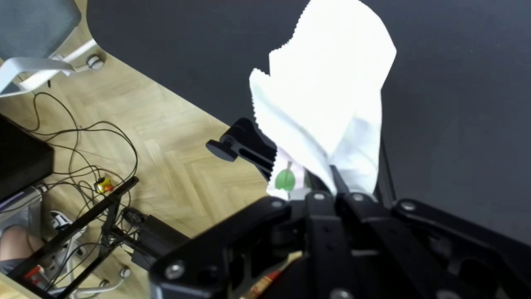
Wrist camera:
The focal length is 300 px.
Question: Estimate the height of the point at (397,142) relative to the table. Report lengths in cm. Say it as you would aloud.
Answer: zero centimetres

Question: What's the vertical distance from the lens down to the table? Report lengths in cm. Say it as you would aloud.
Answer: forty-nine centimetres

